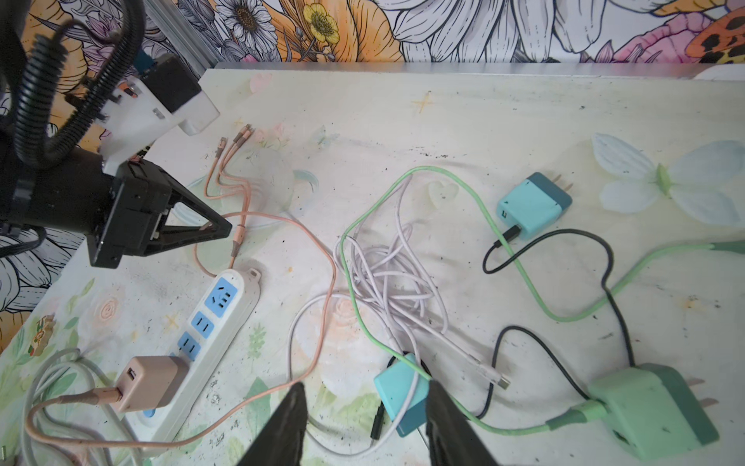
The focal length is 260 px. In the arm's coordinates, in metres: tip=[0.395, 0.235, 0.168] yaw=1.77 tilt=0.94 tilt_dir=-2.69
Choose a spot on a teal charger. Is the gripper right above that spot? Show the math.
Teal charger: at (399, 397)
Where the gripper would land: (413, 384)
Error right in the picture ≈ -0.013 m
Error up in the picture ≈ -0.009 m
Picture right, in the arm's axes = (cos(yaw), sin(yaw)) = (cos(1.77), sin(1.77)) = (-0.198, 0.980)
Picture up, in the arm's axes = (-sin(yaw), cos(yaw)) = (-0.980, -0.198)
Move = error right * picture right + error up * picture up = -0.013 * (-0.198, 0.980) + (-0.009) * (-0.980, -0.198) = (0.011, -0.011) m
New position = tip + move = (0.395, 0.235) + (0.011, -0.011) = (0.406, 0.224) m
Distance to move = sqrt(0.011^2 + (-0.011)^2) = 0.016 m
Lined up (within 0.02 m)? 0.016 < 0.02, so yes
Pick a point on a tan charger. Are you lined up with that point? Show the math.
Tan charger: at (148, 381)
Where the gripper would land: (413, 384)
Error right in the picture ≈ -0.236 m
Error up in the picture ≈ 0.003 m
Picture right, in the arm's axes = (cos(yaw), sin(yaw)) = (cos(1.77), sin(1.77)) = (-0.198, 0.980)
Picture up, in the arm's axes = (-sin(yaw), cos(yaw)) = (-0.980, -0.198)
Move = error right * picture right + error up * picture up = -0.236 * (-0.198, 0.980) + 0.003 * (-0.980, -0.198) = (0.044, -0.232) m
New position = tip + move = (0.395, 0.235) + (0.044, -0.232) = (0.439, 0.003) m
Distance to move = sqrt(0.044^2 + (-0.232)^2) = 0.236 m
Lined up (within 0.02 m)? 0.236 >= 0.02, so no
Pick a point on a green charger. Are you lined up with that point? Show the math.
Green charger: at (653, 412)
Where the gripper would land: (413, 384)
Error right in the picture ≈ 0.146 m
Error up in the picture ≈ -0.014 m
Picture right, in the arm's axes = (cos(yaw), sin(yaw)) = (cos(1.77), sin(1.77)) = (-0.198, 0.980)
Picture up, in the arm's axes = (-sin(yaw), cos(yaw)) = (-0.980, -0.198)
Move = error right * picture right + error up * picture up = 0.146 * (-0.198, 0.980) + (-0.014) * (-0.980, -0.198) = (-0.015, 0.146) m
New position = tip + move = (0.395, 0.235) + (-0.015, 0.146) = (0.380, 0.381) m
Distance to move = sqrt((-0.015)^2 + 0.146^2) = 0.147 m
Lined up (within 0.02 m)? 0.147 >= 0.02, so no
